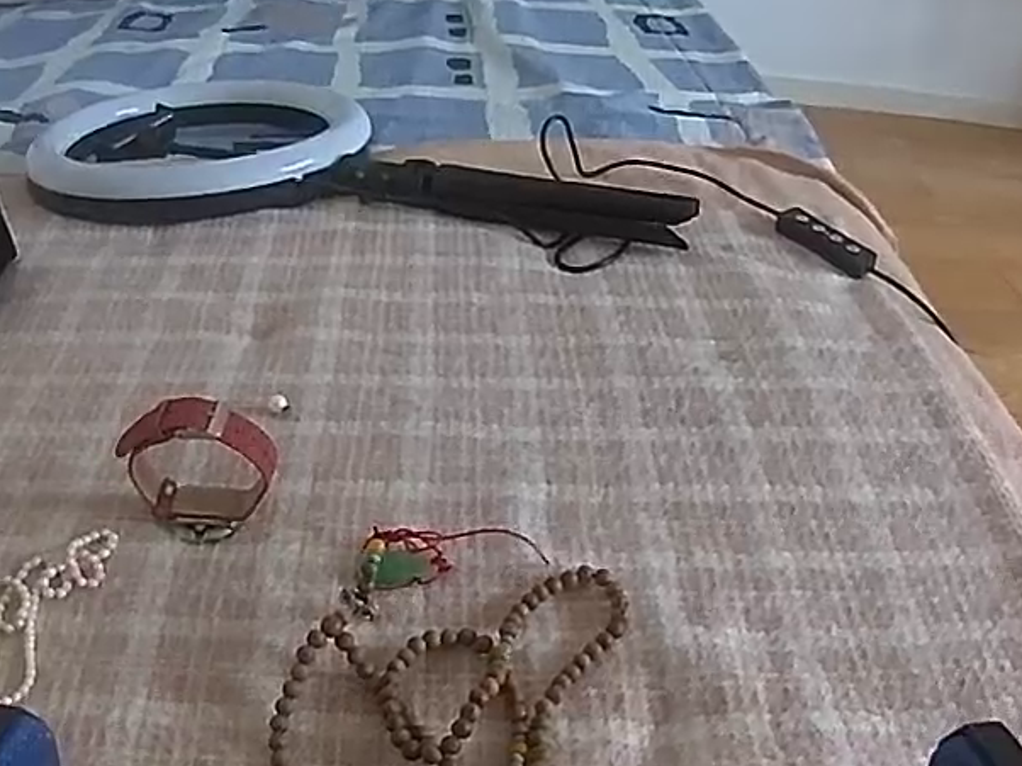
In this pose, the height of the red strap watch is 5.2 centimetres.
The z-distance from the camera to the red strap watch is 41.4 centimetres.
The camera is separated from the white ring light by 65.0 centimetres.
